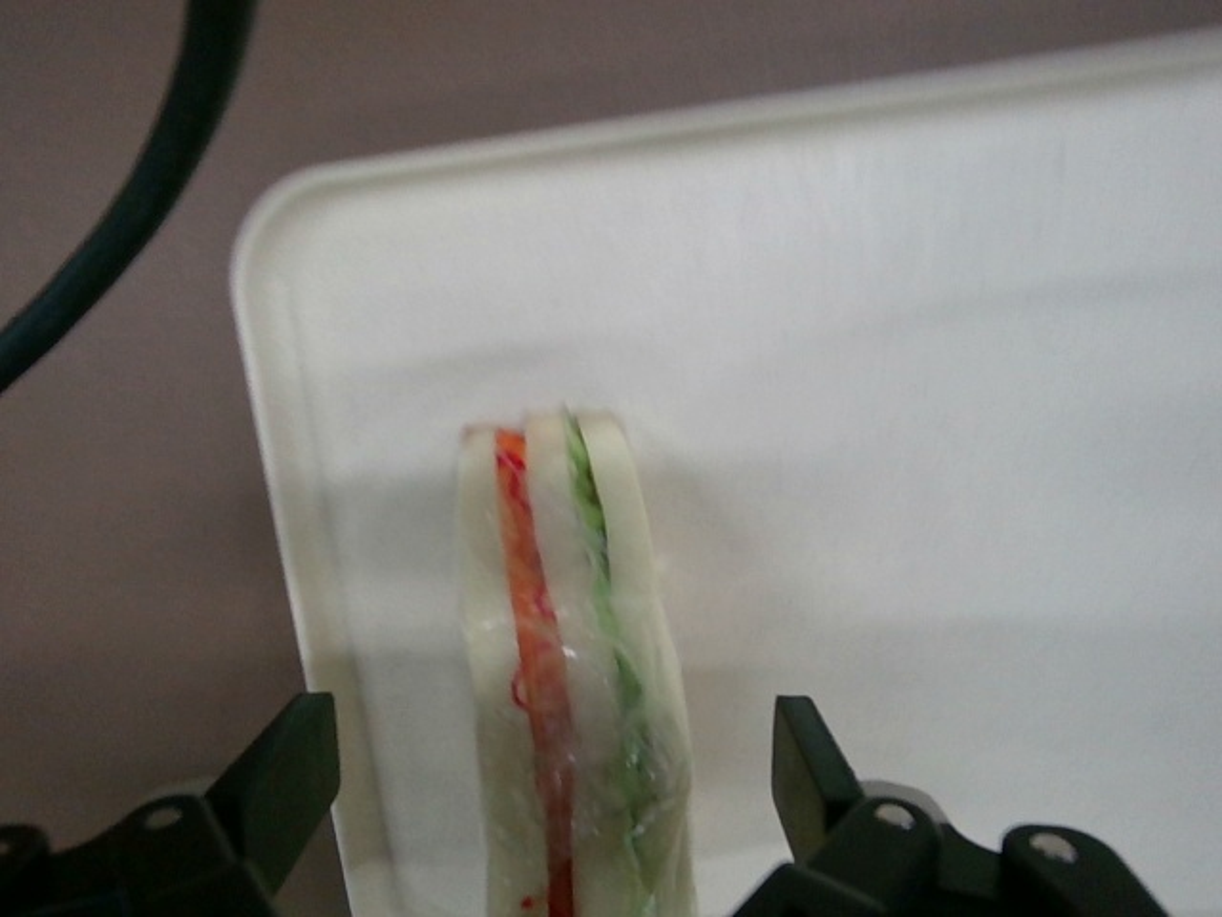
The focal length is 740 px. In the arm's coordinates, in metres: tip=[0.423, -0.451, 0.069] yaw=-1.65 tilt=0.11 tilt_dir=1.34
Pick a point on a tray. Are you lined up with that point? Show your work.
Tray: at (917, 383)
Spot straight below the gripper: (573, 674)
Offset right in the picture: about 0.092 m
Offset up in the picture: about 0.068 m
Picture right, in the arm's axes = (cos(yaw), sin(yaw)) = (cos(-1.65), sin(-1.65)) = (-0.079, -0.997)
Picture up, in the arm's axes = (-sin(yaw), cos(yaw)) = (0.997, -0.079)
Move = offset right * picture right + offset up * picture up = 0.092 * (-0.079, -0.997) + 0.068 * (0.997, -0.079) = (0.061, -0.097) m
Target = tip + move = (0.423, -0.451) + (0.061, -0.097) = (0.484, -0.548) m
Length of the move = sqrt(0.061^2 + (-0.097)^2) = 0.115 m
Lined up (within 0.02 m)? 0.115 >= 0.02, so no
